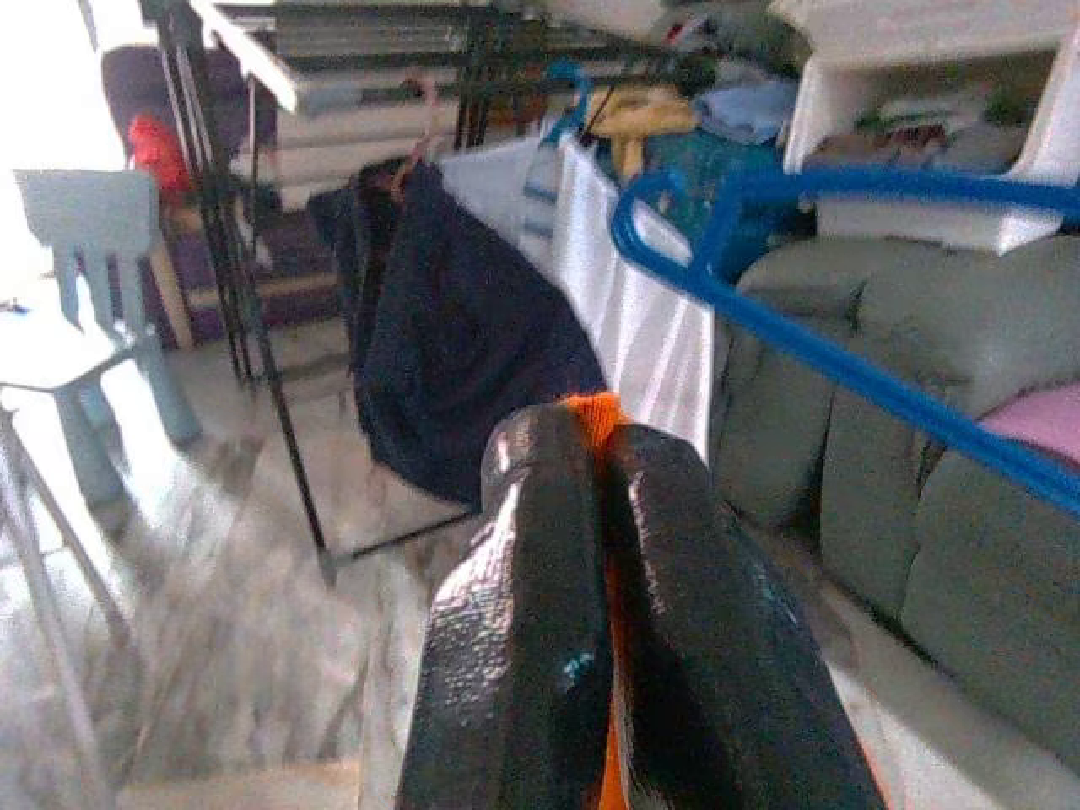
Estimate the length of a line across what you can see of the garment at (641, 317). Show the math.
Actual size ≈ 32.1 cm
Edge pixels: (560, 180), (707, 426)
Apparent size = √((707 − 560)² + (426 − 180)²) = 287 px
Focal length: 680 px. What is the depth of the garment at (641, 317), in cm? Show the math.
Depth = focal length × actual size ÷ apparent size = 680 × 32.1 ÷ 287 = 76.1 cm
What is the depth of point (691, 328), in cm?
75.1
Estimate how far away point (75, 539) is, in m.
0.967
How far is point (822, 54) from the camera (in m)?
1.115
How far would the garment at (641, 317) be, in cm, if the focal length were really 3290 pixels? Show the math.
Depth = focal length × actual size ÷ apparent size = 3290 × 32.1 ÷ 287 = 368.0 cm
